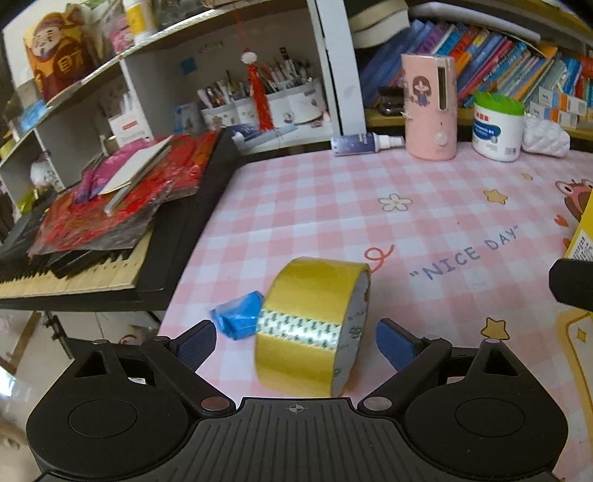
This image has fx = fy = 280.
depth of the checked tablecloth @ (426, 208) 29.8 centimeters
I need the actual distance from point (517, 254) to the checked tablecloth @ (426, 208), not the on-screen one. 12.2 centimeters
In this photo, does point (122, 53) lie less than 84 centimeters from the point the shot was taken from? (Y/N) Y
